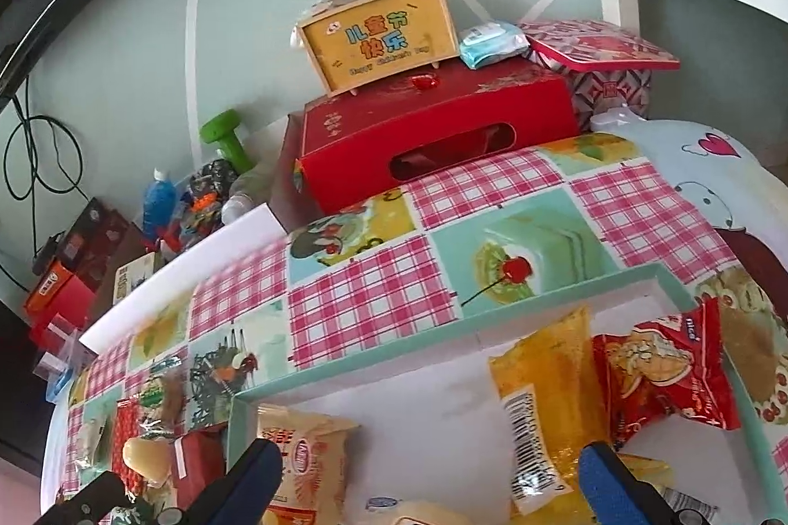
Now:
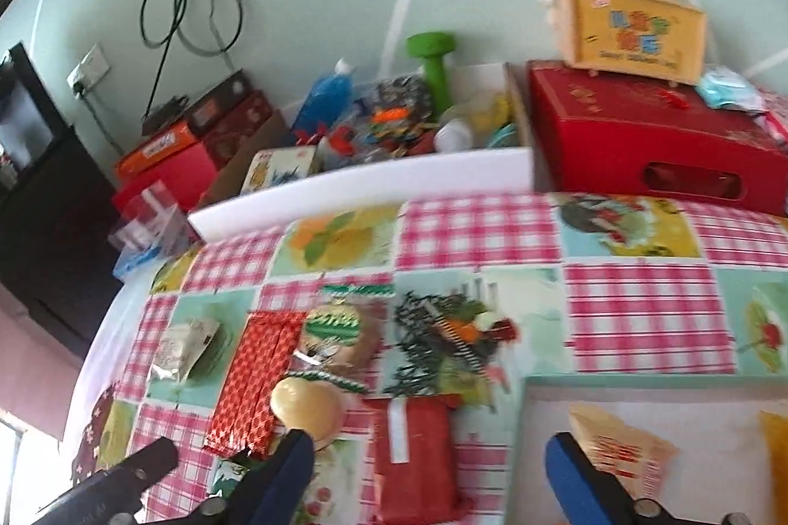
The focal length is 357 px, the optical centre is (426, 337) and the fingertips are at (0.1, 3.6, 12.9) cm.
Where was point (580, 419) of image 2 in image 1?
[260, 419]
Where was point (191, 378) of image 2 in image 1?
[98, 461]
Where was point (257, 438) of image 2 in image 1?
[133, 488]
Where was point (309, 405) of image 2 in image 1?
[146, 456]
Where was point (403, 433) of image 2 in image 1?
[182, 457]
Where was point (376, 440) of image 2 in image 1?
[172, 466]
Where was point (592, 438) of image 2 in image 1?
[263, 431]
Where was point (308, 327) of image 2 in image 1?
[141, 402]
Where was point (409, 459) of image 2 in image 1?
[187, 474]
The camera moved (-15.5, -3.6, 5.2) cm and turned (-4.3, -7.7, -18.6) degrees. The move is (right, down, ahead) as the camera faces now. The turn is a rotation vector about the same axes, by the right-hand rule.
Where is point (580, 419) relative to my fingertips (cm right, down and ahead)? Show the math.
Same point in image 1: (260, 419)
Lens distortion: too large to triangulate
Depth by eye ≈ 15.7 cm
Right of the camera ≈ 7.4 cm
Down from the camera ≈ 4.0 cm
Offset = (right, down, depth) − fingertips = (7.4, 4.0, 15.7) − (0.1, 3.6, 12.9) = (7.3, 0.4, 2.8) cm
Between the fingers? no
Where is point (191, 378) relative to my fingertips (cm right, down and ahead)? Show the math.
Same point in image 1: (98, 461)
Lens distortion: noticeable, but triangulation still works here
With the camera's turn undone = (98, 461) rotated by (4.3, 7.7, 18.6) degrees = (165, 331)
Shift in y = 331 − 378 = -47 px
Pixels from centre = 331 − 337 = -6 px
Depth = (focal length × move down − pixels from centre × move ahead) / shift = (357 × (-3.6) − (-6) × 5.2) / (-47) = (-1285.2 − (-31.2)) / (-47) = -1254 / (-47) = 26.7 cm
Right of the camera ≈ -21.0 cm
Down from the camera ≈ 3.7 cm
Offset = (right, down, depth) − fingertips = (-21.0, 3.7, 26.7) − (0.1, 3.6, 12.9) = (-21.1, 0.1, 13.8) cm
Between the fingers? no
